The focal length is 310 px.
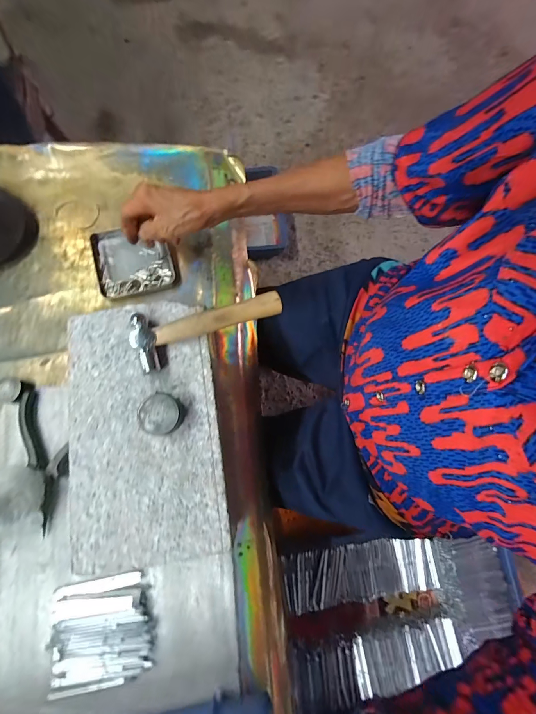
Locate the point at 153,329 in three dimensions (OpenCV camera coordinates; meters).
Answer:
(-0.114, -0.027, 0.309)

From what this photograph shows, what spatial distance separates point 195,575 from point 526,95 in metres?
0.482

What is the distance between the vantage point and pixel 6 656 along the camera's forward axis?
31.7 centimetres

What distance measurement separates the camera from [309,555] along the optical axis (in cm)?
54.9

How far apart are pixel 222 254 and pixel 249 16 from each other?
1.502m

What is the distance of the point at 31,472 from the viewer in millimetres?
340

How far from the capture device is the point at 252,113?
46.72 inches

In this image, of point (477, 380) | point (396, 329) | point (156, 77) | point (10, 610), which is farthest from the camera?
point (156, 77)

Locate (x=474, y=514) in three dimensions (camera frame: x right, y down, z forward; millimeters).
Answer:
(161, 123, 244)

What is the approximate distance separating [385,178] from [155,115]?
134.3 centimetres

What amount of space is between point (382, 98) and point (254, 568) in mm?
1557

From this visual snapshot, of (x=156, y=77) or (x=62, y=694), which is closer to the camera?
(x=62, y=694)

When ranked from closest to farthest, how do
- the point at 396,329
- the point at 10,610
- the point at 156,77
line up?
the point at 396,329
the point at 10,610
the point at 156,77

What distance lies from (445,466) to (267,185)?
31.3cm

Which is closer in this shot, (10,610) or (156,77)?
(10,610)

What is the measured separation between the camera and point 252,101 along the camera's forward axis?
1.195m

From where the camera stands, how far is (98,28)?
131.4 centimetres

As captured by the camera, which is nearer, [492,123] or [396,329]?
[492,123]

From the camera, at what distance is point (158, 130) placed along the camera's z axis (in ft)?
4.213

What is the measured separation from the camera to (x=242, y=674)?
1.073 feet

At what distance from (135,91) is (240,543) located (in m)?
1.549

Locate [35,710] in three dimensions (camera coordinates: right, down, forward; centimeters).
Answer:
(-23.2, 35.3, 31.1)

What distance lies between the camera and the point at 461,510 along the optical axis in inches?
9.77
